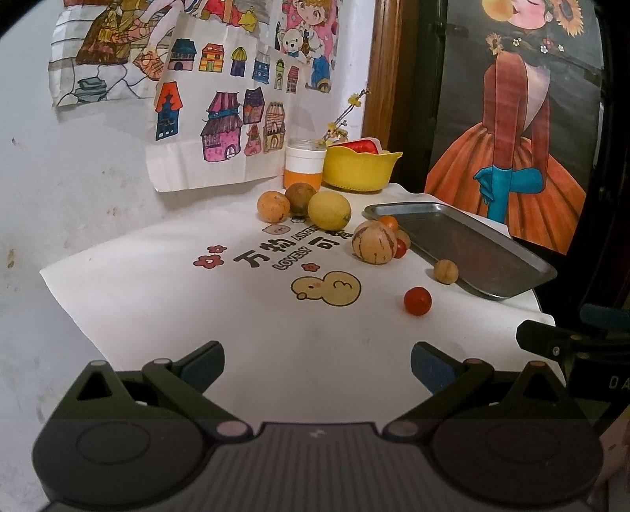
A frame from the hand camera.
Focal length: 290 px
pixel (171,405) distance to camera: 7 cm
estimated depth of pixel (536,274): 35 cm
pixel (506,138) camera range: 73 cm
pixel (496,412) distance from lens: 6 cm
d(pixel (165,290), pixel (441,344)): 24 cm
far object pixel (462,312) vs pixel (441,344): pixel (462,312)
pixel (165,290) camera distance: 23 cm
